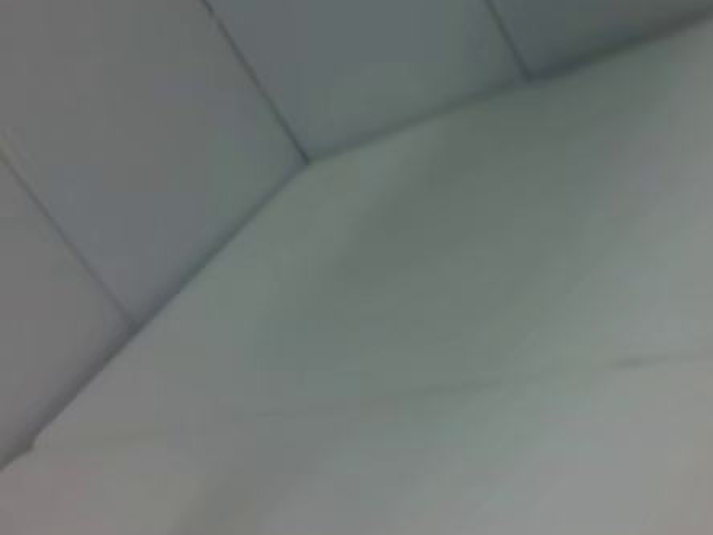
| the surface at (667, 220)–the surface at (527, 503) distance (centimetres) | 26.6 |
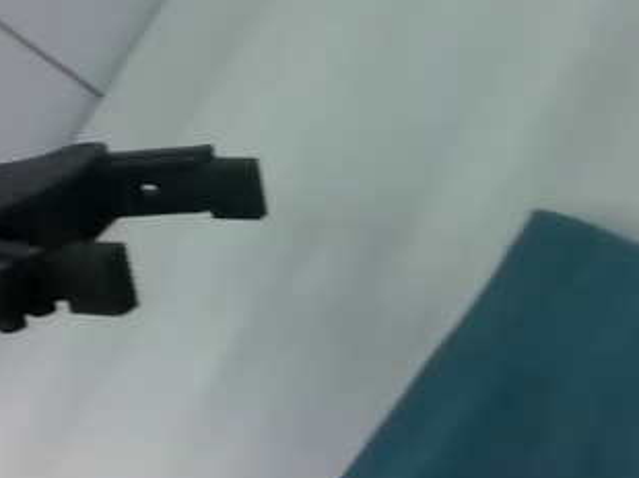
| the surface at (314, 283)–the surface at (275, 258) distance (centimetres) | 4.6 |
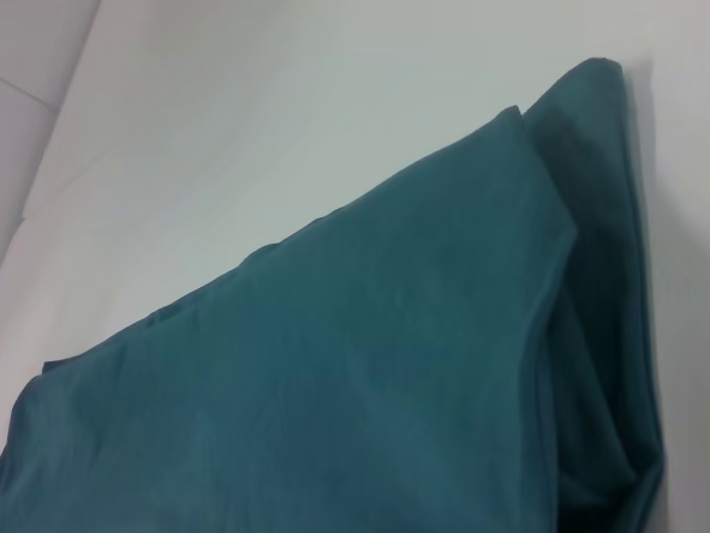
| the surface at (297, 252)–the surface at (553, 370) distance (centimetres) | 18.5 |
